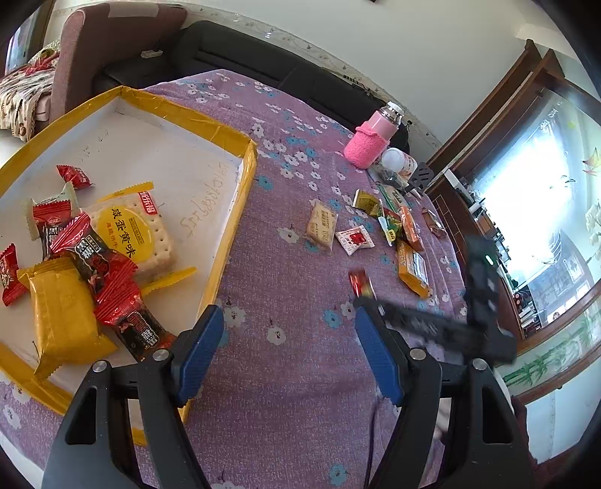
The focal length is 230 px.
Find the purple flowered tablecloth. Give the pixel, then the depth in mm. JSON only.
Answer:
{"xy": [286, 395], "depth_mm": 156}

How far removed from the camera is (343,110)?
131.4 centimetres

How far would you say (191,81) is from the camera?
0.380 meters

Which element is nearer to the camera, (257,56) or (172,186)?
(172,186)

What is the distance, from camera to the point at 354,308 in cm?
25.5

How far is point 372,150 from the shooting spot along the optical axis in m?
0.485

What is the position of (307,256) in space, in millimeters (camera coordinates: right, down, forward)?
(21, 11, 264)

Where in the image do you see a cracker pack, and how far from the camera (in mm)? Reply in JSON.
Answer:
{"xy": [132, 233], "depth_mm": 145}

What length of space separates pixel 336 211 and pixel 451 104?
6.362 ft

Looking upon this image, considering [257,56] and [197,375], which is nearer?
[197,375]

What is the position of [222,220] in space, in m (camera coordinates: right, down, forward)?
(-0.067, -0.027, 0.226)

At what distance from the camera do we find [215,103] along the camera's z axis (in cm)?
35.4

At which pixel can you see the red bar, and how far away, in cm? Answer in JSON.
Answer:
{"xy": [360, 283], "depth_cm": 25.5}

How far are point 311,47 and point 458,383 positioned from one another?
71.61 inches

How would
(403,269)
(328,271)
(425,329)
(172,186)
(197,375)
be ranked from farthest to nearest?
(403,269)
(328,271)
(172,186)
(425,329)
(197,375)

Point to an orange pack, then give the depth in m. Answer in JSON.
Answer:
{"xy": [413, 269], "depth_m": 0.348}

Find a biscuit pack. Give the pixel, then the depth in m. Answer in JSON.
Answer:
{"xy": [322, 226], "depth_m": 0.295}

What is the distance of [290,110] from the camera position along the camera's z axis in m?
0.549

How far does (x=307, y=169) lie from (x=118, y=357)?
0.369 meters

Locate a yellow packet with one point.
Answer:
(64, 320)

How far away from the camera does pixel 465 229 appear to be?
99.6 centimetres

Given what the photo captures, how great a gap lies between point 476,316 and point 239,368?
18.6cm

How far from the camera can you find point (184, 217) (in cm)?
20.2
